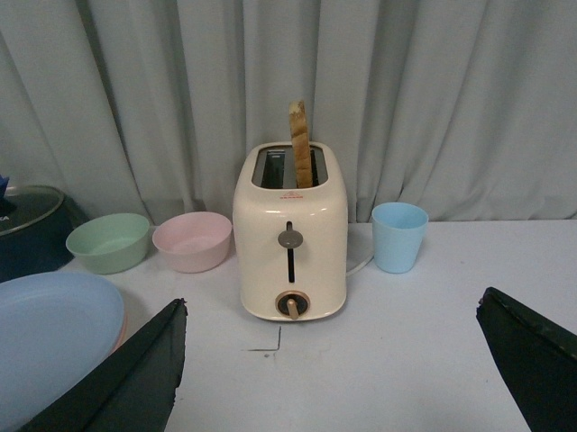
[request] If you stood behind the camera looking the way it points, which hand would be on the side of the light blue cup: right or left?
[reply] right
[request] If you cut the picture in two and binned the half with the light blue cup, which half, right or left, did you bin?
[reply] right
